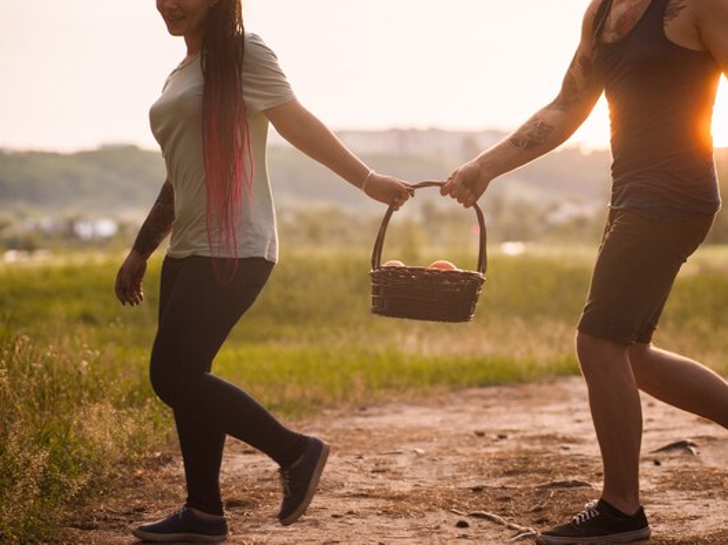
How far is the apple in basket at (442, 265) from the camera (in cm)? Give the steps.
Opposite edges: (427, 266), (458, 268)
Real size ≈ 15.0 cm
Apparent size = √((458 - 427)² + (268 - 266)²) = 31 px
Focal length ≈ 1210 px
Distance from the camera = focal length × real size / apparent size = 1210 × 15.0 / 31 = 585.5 cm
